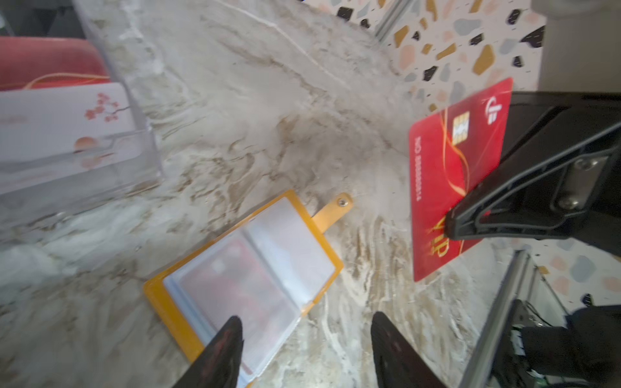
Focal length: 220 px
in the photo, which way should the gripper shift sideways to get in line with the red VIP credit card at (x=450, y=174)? Right
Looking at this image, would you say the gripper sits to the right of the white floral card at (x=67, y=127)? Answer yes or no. Yes
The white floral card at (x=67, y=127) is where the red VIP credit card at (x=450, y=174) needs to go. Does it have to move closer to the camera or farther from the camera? Farther
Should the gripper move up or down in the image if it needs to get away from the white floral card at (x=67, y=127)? Down
